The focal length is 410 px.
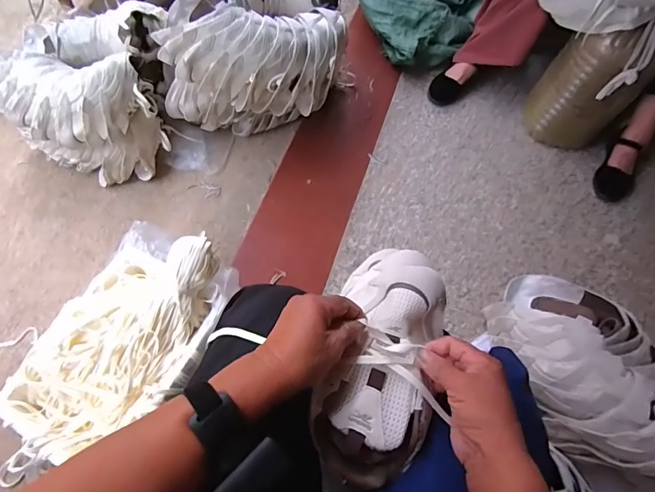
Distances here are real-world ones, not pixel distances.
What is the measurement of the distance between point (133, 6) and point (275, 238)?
0.637 meters

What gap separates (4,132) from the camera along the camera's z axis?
3.638 ft

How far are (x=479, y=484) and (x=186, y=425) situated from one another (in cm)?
23.4

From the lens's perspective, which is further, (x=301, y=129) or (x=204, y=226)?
(x=301, y=129)

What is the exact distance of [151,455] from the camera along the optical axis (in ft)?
0.928

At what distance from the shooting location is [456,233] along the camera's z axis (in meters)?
1.033

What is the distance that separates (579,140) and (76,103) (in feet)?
4.179

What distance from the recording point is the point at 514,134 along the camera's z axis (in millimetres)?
1213

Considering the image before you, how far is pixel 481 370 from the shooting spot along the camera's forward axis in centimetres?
37.6

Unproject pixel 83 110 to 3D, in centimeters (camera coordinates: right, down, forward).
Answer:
(-55.2, -30.7, 88.3)

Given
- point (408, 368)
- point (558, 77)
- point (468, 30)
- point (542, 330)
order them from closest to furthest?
point (408, 368)
point (542, 330)
point (558, 77)
point (468, 30)

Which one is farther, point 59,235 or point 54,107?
point 59,235

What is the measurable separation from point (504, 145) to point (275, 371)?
3.505ft

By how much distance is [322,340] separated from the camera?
0.365 meters

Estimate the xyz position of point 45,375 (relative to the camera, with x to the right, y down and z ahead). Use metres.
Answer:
(-0.477, 0.219, 0.666)

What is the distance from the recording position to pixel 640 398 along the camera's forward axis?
679 millimetres

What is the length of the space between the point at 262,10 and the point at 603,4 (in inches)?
28.93

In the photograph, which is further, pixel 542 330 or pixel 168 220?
pixel 168 220

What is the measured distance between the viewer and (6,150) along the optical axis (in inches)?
43.15

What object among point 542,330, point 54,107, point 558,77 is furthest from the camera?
point 558,77

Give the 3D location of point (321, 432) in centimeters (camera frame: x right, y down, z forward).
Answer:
(-0.8, 18.3, 41.1)

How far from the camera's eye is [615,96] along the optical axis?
102.9 centimetres

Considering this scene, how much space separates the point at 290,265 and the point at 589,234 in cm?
75.2
